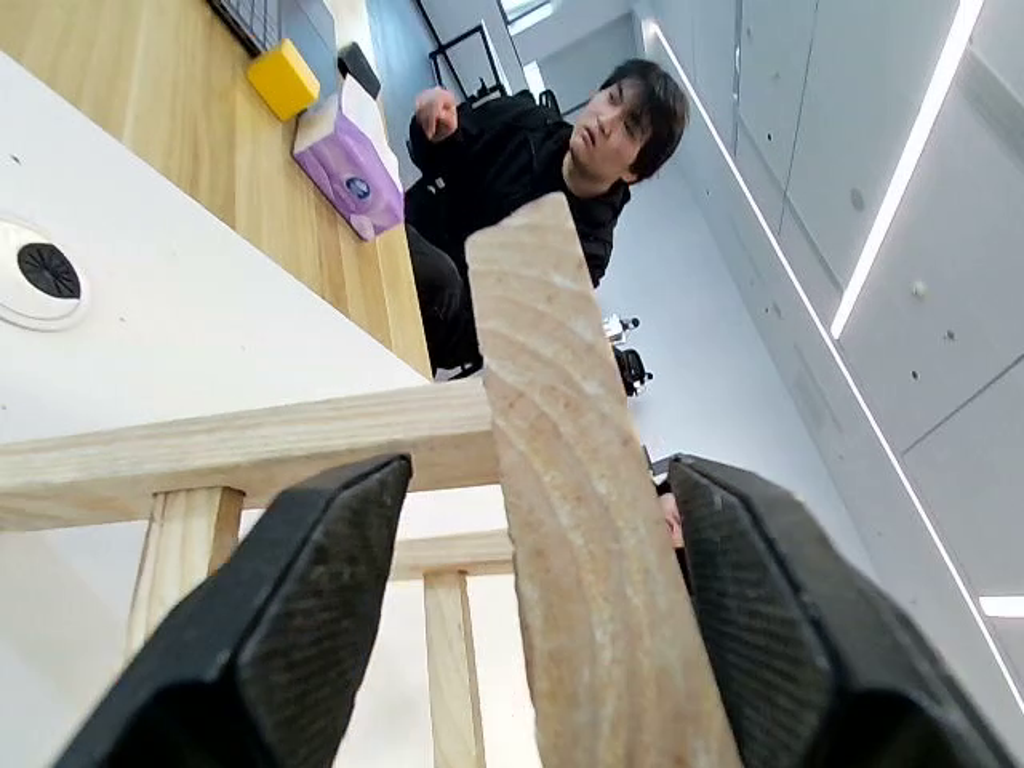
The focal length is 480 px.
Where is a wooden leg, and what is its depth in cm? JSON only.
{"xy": [450, 631], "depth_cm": 21.7}
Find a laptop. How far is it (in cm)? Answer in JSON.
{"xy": [261, 23], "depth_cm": 54.0}
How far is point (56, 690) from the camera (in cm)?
19.2
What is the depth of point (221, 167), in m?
0.41
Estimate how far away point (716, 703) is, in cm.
6.7
